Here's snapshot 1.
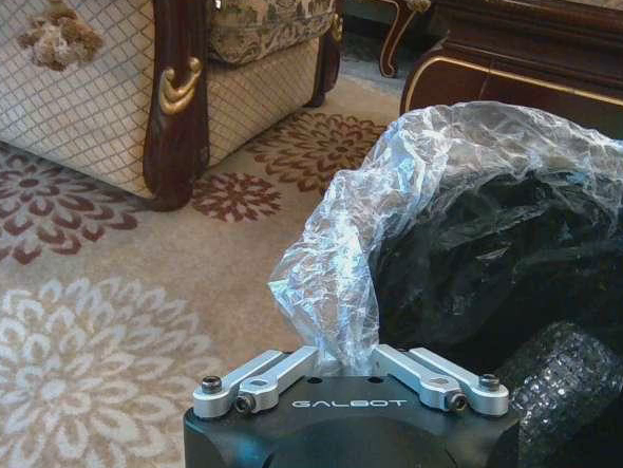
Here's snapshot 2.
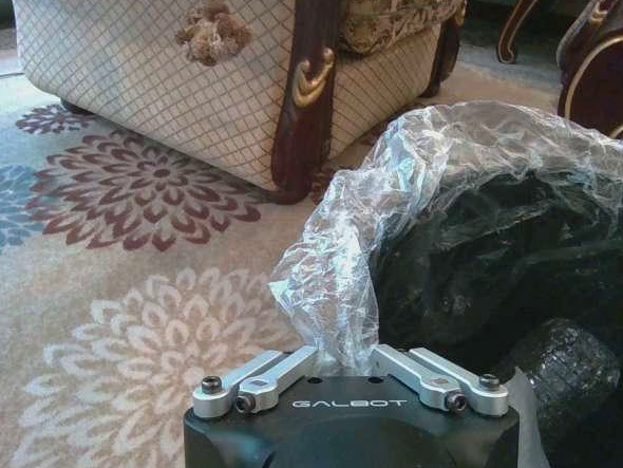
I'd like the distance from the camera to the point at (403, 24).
Roughly 90.5 centimeters.

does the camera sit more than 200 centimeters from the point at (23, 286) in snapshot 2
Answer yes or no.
No.

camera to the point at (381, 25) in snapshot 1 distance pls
Roughly 260.2 centimeters.

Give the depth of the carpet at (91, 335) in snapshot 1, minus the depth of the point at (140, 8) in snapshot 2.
-20.7 centimeters.

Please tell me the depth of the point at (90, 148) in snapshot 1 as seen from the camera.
Roughly 82.5 centimeters.

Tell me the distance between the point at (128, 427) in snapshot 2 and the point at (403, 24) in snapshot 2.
Roughly 90.7 centimeters.

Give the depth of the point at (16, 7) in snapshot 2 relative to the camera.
Roughly 106.8 centimeters.

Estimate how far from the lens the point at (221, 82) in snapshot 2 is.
Roughly 80.9 centimeters.

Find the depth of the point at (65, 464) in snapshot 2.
Roughly 49.4 centimeters.

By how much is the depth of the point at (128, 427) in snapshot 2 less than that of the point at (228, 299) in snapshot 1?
21.6 centimeters.

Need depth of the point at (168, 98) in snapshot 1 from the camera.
Roughly 77.3 centimeters.

